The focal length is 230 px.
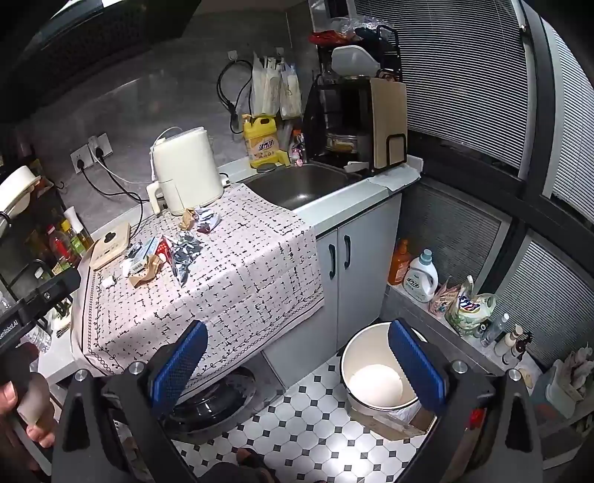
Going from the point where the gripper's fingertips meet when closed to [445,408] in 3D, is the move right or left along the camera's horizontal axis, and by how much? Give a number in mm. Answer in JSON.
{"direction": "right", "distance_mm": 49}

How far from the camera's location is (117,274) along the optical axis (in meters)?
0.503

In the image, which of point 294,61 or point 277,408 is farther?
point 277,408

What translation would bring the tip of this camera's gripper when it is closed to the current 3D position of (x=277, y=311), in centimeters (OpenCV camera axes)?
(-5.3, 11.6, 46.8)

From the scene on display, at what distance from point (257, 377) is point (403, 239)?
0.826m

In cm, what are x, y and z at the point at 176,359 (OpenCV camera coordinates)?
(-5.1, 4.4, 8.0)

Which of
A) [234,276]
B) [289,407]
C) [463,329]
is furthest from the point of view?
[289,407]

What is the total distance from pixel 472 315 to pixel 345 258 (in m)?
0.586

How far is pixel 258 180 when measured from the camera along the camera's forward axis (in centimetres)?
85.3

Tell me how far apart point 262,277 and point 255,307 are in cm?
8.6

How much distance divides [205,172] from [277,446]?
4.015 ft

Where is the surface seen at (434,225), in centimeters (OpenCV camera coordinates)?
(57.7, -12.3, 83.1)

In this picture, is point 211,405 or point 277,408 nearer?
point 211,405

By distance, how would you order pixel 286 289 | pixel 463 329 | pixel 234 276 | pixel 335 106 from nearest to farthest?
pixel 234 276
pixel 286 289
pixel 463 329
pixel 335 106

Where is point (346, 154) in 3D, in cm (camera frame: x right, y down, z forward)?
(18.2, -36.4, 76.6)

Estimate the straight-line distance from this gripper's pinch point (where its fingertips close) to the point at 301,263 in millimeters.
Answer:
441

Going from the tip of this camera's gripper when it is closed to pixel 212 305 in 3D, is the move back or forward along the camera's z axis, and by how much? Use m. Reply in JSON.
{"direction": "forward", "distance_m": 0.336}

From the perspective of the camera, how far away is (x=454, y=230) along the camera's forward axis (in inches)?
29.73

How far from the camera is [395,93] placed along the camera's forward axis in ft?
1.825

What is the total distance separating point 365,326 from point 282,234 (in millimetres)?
892

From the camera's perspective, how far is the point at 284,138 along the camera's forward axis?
3.084ft

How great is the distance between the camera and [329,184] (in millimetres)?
846

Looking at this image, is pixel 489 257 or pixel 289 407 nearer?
pixel 489 257

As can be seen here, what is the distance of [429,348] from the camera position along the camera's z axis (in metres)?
0.081

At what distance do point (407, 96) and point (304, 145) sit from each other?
0.475 meters

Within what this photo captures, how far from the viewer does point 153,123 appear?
627 millimetres

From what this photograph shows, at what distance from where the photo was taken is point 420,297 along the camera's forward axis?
36.70 inches
